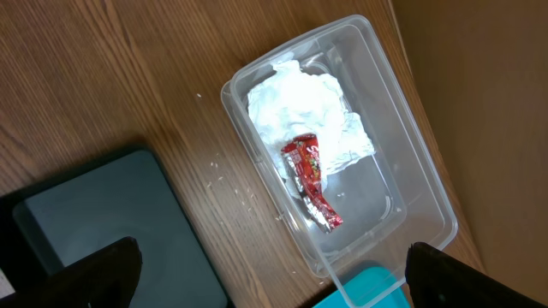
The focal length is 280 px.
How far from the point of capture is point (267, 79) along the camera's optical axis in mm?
363

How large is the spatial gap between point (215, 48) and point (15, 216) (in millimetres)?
310

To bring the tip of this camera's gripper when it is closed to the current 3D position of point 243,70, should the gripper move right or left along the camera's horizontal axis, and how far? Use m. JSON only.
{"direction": "left", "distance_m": 0.033}

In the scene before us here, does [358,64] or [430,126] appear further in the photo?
[430,126]

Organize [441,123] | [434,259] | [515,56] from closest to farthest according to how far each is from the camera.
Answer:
[434,259]
[515,56]
[441,123]

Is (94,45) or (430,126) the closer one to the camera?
(94,45)

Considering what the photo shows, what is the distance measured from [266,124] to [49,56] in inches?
10.61

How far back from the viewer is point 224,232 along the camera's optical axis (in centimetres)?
38.6

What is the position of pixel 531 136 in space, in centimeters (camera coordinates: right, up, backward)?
(32.8, 2.4, -35.4)

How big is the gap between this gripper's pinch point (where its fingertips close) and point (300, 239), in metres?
0.336

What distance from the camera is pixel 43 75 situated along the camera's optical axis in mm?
321

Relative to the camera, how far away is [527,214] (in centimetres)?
40.5

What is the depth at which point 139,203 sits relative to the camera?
0.351 meters

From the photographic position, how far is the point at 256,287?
1.315ft

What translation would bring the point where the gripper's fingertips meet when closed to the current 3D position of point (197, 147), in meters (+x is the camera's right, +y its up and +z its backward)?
(-0.104, 0.044, -0.277)

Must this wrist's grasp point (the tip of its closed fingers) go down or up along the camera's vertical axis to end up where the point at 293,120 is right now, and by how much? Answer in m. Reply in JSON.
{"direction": "up", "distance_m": 0.082}

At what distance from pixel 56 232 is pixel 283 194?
27.7 centimetres

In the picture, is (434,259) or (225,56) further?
(225,56)

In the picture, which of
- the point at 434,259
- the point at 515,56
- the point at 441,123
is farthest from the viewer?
the point at 441,123

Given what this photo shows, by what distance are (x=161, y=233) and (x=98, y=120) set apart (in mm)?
161

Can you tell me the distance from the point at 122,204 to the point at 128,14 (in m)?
0.237

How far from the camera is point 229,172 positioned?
0.385 meters

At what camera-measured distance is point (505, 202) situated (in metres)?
0.428

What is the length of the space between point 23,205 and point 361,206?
44.5 centimetres

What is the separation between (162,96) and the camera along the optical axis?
0.358 metres

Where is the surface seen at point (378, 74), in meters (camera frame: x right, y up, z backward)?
(0.125, 0.100, -0.341)

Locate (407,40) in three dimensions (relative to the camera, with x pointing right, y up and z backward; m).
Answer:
(0.218, 0.191, -0.460)
